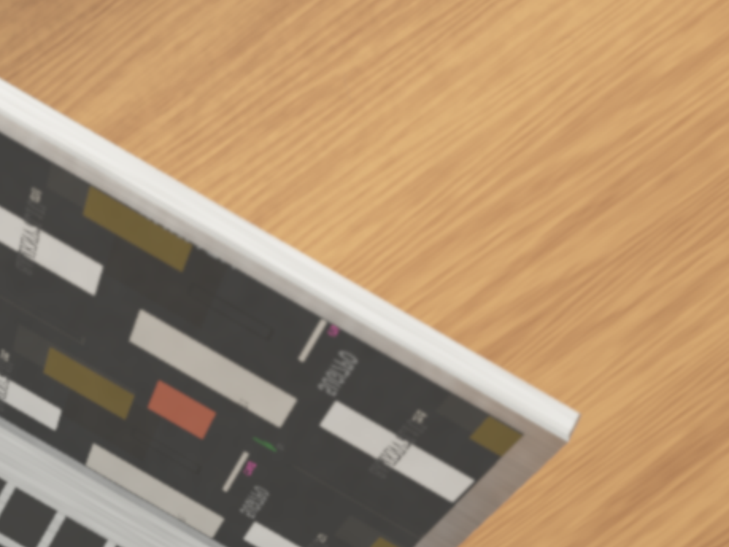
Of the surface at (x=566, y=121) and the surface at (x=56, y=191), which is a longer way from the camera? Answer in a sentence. Of the surface at (x=566, y=121) and the surface at (x=56, y=191), the one farther from the camera is the surface at (x=566, y=121).
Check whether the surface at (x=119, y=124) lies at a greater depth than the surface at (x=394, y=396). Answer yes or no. Yes
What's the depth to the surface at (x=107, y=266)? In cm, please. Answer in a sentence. The z-distance from the camera to the surface at (x=107, y=266) is 47.9 centimeters.
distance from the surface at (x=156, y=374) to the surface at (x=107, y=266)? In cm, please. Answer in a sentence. The straight-line distance between the surface at (x=156, y=374) and the surface at (x=107, y=266) is 5.1 centimeters.
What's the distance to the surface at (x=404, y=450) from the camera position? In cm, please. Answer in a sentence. The depth of the surface at (x=404, y=450) is 48.6 centimeters.
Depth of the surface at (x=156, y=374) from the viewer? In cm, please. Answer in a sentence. The depth of the surface at (x=156, y=374) is 52.0 centimeters.
